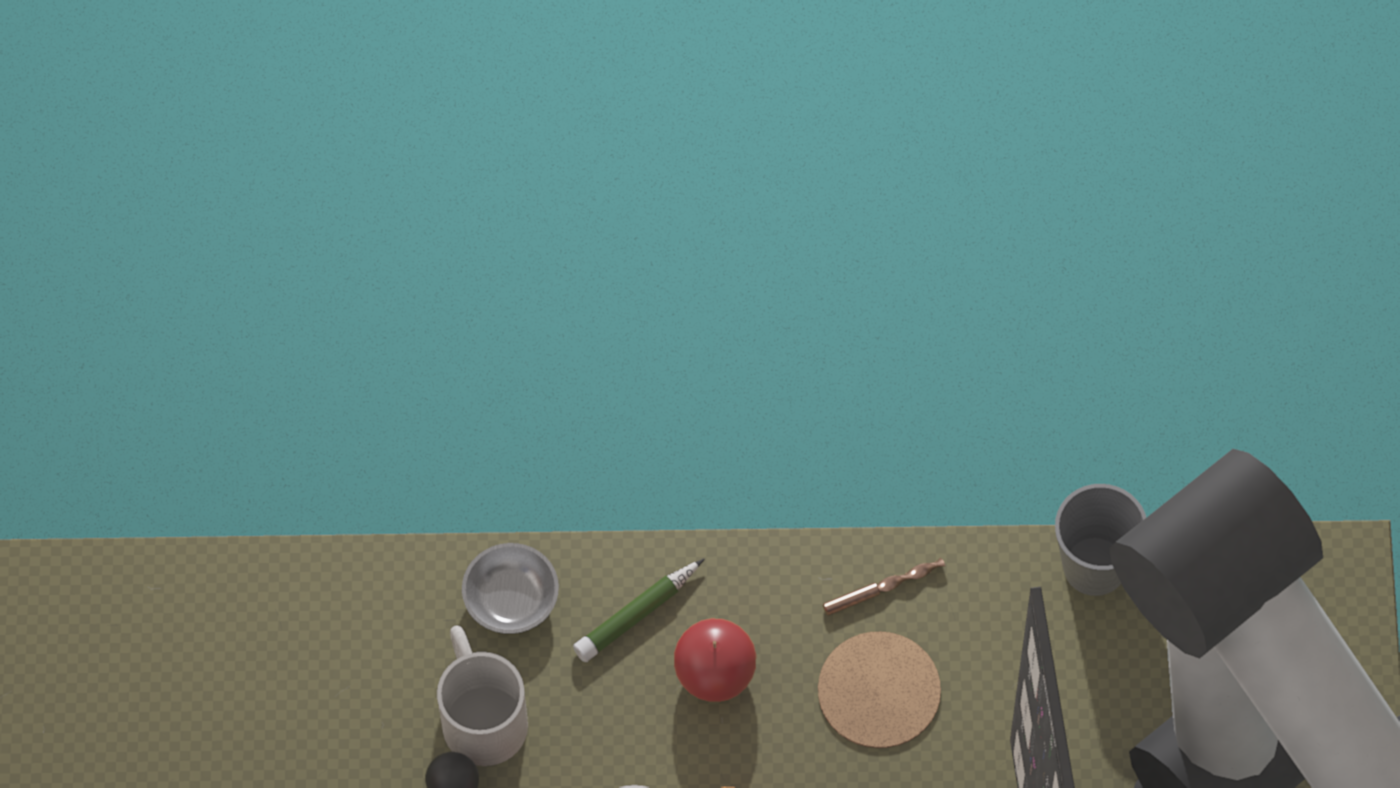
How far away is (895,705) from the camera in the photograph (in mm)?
4083

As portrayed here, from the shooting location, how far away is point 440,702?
4.011 metres

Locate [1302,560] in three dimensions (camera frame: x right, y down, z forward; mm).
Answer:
(421, 116, 3573)

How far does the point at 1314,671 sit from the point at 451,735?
0.762m

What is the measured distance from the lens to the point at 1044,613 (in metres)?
3.688

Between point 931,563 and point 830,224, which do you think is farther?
point 830,224

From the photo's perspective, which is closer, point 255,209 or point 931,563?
point 931,563

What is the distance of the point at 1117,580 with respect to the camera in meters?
4.090

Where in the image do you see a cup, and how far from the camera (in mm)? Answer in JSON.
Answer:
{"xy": [1094, 534], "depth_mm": 4133}

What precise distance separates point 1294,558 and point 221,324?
1667mm

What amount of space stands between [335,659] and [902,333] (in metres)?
1.019

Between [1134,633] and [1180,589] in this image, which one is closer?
[1180,589]

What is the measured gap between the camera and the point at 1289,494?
3559 millimetres

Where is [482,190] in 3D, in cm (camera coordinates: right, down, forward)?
(-21.3, -20.0, 502.5)

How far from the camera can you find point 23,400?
194.50 inches

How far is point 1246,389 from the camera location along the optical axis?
493.2 cm

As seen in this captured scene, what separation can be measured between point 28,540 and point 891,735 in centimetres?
71.8

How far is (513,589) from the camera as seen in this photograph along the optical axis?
162.41 inches
